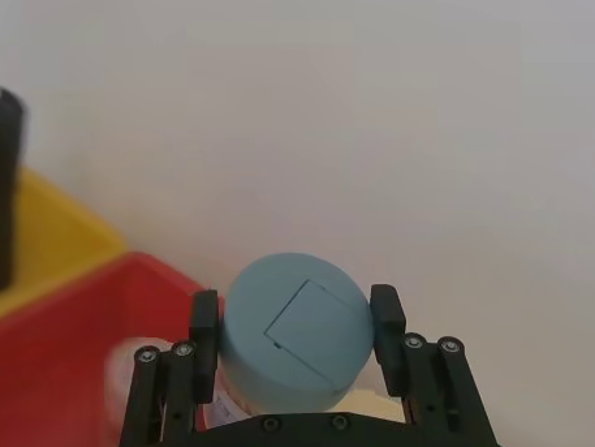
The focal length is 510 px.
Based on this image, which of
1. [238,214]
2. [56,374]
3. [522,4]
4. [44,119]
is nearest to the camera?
[522,4]

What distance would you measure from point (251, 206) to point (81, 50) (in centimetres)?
24.5

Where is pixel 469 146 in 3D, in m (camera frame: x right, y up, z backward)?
(0.110, 0.049, -0.329)

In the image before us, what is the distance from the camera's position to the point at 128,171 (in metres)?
0.514

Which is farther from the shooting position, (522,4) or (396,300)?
(522,4)

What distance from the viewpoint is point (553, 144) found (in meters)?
0.302

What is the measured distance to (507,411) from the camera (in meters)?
0.382

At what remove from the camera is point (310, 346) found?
16.0cm

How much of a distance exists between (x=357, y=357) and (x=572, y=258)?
0.219 metres

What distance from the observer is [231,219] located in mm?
463

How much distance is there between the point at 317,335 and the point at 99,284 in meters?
0.235

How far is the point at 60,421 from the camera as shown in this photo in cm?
32.5

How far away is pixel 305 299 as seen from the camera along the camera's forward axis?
0.166 m

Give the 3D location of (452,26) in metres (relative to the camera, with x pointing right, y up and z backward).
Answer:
(0.094, 0.120, -0.308)

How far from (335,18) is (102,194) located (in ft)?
1.056

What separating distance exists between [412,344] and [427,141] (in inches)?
8.38

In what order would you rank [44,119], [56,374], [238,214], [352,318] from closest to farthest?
[352,318]
[56,374]
[238,214]
[44,119]

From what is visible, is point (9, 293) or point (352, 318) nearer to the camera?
point (352, 318)

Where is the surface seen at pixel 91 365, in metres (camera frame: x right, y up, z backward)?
(-0.146, -0.101, -0.361)

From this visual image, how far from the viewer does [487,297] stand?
0.359m

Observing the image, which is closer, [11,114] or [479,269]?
[11,114]

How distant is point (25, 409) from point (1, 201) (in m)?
0.139

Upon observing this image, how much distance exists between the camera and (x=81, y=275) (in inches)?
13.46
